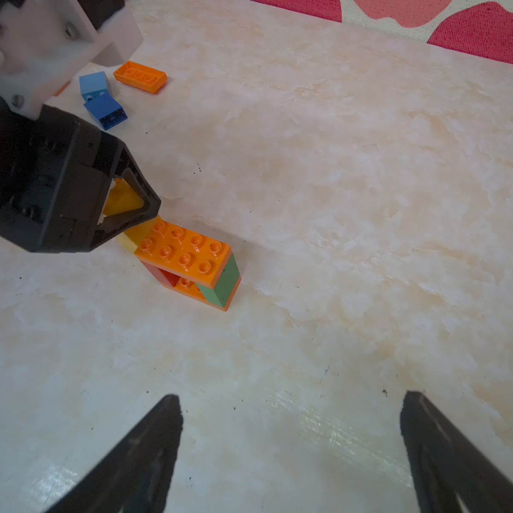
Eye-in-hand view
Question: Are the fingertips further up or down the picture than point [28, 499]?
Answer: up

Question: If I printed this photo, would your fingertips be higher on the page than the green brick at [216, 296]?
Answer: no

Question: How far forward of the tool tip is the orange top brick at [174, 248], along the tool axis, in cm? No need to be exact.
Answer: approx. 13 cm

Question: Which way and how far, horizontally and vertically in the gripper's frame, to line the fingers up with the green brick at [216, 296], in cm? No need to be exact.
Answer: 6 cm left; 4 cm down

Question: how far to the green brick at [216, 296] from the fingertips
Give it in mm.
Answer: approx. 139 mm

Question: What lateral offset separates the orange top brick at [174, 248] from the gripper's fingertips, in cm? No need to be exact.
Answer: 9 cm left

